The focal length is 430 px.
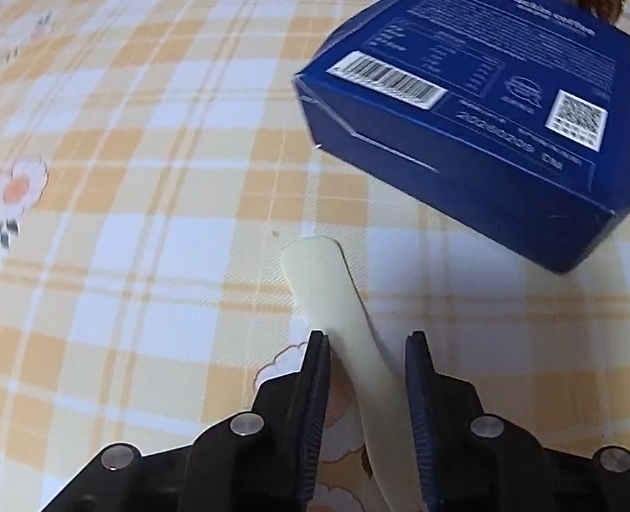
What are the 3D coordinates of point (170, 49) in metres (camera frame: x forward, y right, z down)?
(0.223, -0.088, -0.119)

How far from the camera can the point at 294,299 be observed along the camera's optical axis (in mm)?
144

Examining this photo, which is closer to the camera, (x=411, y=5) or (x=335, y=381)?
(x=335, y=381)

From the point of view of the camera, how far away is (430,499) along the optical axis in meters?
0.068

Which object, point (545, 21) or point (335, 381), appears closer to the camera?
point (335, 381)

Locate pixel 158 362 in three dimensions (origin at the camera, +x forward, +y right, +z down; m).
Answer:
(0.134, -0.052, 0.035)

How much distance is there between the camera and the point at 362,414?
4.84 inches

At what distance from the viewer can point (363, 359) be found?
0.433 ft

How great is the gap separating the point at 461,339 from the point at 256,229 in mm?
82

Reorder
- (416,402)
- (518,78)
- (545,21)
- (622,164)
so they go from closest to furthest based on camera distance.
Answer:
(416,402) → (622,164) → (518,78) → (545,21)

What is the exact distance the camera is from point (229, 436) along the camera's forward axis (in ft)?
0.252

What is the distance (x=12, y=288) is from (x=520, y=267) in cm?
20.2

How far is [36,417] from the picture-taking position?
0.122m

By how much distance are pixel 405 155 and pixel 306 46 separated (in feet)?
0.379

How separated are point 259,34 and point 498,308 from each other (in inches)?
7.75

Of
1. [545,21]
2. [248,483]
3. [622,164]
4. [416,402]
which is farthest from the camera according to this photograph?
[545,21]

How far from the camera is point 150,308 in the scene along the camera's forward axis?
143mm

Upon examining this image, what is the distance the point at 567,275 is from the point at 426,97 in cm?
8.5

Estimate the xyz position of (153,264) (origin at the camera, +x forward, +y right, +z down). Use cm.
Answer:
(15.2, -6.0, 0.3)

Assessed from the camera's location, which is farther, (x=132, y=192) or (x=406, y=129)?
(x=132, y=192)

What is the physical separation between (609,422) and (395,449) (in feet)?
0.247

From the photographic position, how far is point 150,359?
0.440 feet

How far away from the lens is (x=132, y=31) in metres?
0.240
